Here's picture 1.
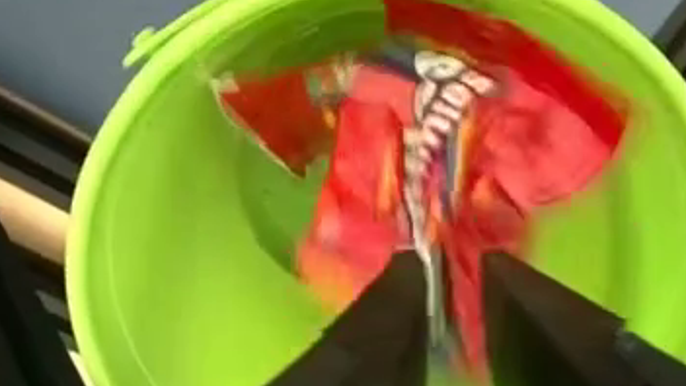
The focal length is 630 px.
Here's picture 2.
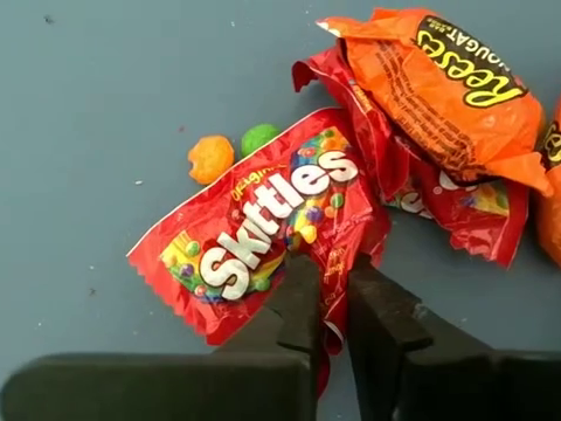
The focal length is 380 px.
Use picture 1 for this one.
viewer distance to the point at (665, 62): 11.9 centimetres
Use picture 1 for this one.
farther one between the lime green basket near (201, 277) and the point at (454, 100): The lime green basket near (201, 277)
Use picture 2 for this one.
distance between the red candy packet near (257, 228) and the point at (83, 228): 5.9 centimetres
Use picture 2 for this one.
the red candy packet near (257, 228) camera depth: 9.7 centimetres
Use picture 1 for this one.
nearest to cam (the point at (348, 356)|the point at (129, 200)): The point at (348, 356)
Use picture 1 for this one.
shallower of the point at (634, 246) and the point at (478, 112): The point at (478, 112)
